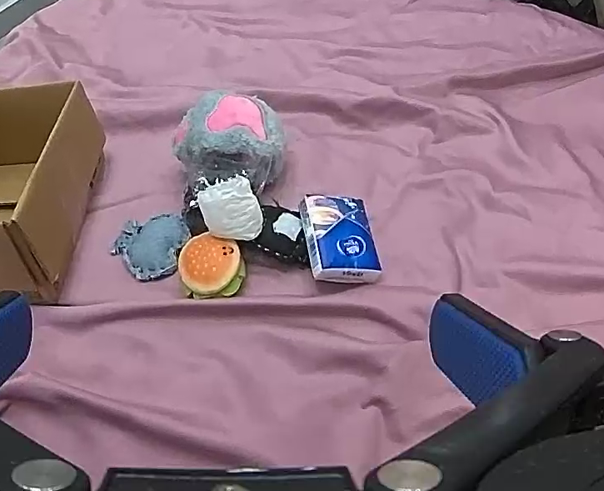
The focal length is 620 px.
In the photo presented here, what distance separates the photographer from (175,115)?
0.619 metres

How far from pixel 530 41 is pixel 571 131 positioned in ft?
0.499

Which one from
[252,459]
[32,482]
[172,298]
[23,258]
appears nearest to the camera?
[32,482]

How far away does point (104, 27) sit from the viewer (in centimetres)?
75.6

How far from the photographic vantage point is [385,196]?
0.529m

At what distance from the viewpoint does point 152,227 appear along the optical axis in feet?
1.670

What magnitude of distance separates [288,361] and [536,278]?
0.199m

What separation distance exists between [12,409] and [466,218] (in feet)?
1.272

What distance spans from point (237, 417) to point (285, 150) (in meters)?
0.231

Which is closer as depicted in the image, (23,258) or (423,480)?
(423,480)

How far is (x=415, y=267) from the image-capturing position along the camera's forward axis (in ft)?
1.584

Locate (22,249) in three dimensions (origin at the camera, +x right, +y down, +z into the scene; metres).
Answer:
(-0.205, 0.008, 0.427)

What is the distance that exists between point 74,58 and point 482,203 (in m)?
0.524

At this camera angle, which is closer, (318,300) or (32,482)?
(32,482)

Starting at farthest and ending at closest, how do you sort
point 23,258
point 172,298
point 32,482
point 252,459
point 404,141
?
point 404,141, point 172,298, point 23,258, point 252,459, point 32,482

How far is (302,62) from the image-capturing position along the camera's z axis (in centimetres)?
66.6

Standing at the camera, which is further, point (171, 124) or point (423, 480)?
point (171, 124)

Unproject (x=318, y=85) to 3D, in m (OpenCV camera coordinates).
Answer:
(0.018, -0.163, 0.625)

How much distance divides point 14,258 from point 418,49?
0.475 metres

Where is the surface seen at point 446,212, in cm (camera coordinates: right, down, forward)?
(12.1, -2.5, 51.1)

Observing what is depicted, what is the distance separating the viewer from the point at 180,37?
0.722 meters

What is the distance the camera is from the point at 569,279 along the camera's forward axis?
45.4cm

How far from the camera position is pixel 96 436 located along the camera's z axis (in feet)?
1.333
